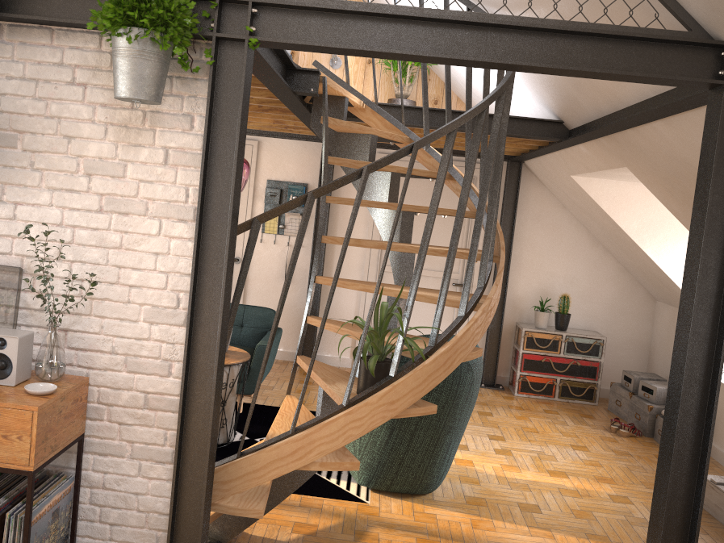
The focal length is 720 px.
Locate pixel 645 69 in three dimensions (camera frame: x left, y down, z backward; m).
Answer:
(-1.06, -0.76, -2.69)

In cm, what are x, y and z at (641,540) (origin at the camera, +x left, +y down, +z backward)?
(-162, 156, -425)

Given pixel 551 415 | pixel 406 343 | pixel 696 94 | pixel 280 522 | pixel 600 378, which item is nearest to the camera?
pixel 696 94

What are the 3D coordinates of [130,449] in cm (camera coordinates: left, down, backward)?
(95, 73, -294)

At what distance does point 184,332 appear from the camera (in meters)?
2.89

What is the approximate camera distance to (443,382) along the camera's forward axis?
4278 mm

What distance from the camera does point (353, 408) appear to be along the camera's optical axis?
3.08m

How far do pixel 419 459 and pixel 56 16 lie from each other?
309 centimetres

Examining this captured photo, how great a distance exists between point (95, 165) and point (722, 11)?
240cm

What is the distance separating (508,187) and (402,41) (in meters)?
4.86

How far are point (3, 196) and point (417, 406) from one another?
78.3 inches

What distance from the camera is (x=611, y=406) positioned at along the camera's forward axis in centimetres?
708

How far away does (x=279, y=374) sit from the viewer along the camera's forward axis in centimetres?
707

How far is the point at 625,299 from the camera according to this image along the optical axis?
7.53 metres

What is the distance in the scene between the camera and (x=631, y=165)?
464cm

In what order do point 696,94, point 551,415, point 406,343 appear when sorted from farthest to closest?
point 551,415 > point 406,343 > point 696,94

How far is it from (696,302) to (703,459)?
61cm

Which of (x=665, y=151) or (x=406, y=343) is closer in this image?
(x=406, y=343)

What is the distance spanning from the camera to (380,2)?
6736 mm

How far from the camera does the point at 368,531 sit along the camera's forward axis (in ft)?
13.0

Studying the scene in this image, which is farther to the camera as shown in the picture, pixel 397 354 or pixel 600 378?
pixel 600 378

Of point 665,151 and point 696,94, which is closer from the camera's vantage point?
point 696,94

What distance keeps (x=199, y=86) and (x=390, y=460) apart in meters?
2.58
